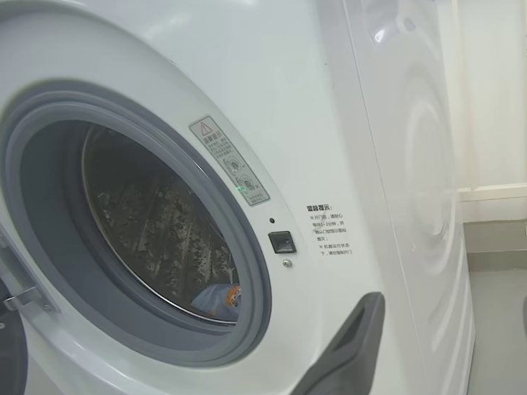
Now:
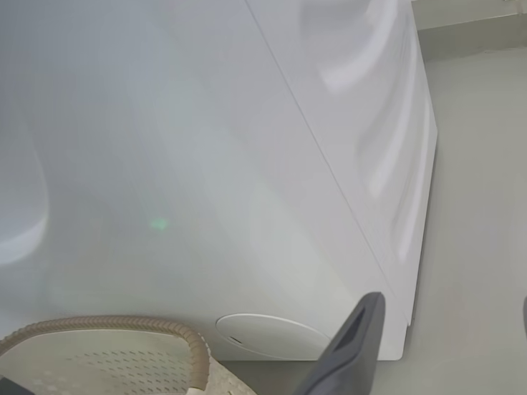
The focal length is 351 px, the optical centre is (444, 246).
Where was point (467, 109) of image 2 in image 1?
[499, 315]
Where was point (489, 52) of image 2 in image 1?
[516, 269]
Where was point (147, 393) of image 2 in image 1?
out of view
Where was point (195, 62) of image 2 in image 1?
[404, 370]
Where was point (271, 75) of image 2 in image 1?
[419, 359]
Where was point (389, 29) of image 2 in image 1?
[457, 289]
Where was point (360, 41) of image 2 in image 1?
[445, 311]
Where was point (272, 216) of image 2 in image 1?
out of view
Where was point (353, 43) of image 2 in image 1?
[442, 315]
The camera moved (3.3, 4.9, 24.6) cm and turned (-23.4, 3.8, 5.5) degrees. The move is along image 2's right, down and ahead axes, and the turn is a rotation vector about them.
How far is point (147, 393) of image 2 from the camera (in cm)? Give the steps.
Same point in image 1: out of view, so can't triangulate
Depth by eye ≈ 38.4 cm
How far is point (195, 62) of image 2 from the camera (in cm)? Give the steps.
Same point in image 1: (404, 370)
Lens distortion: too large to triangulate
Depth by eye ≈ 12.7 cm
